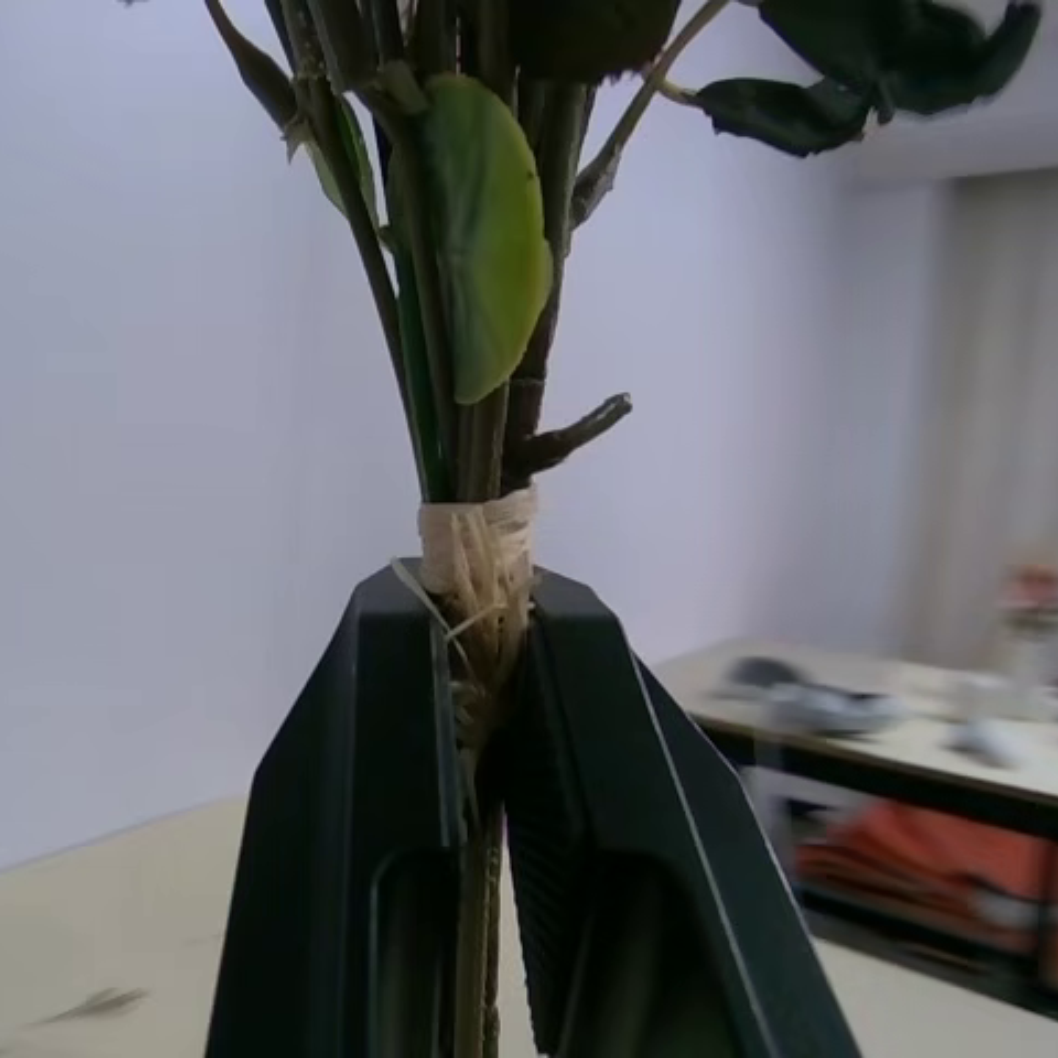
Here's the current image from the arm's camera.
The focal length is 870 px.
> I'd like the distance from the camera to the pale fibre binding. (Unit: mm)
78
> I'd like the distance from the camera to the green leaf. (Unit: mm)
75
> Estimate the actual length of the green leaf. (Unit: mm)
25
